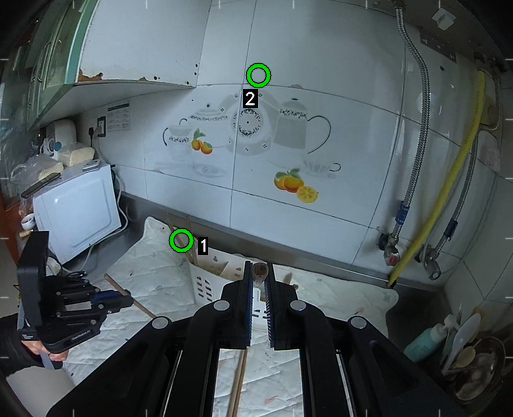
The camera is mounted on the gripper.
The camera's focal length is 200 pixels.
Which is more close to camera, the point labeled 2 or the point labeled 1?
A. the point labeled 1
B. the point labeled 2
B. the point labeled 2
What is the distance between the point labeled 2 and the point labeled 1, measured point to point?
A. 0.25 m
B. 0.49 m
B. 0.49 m
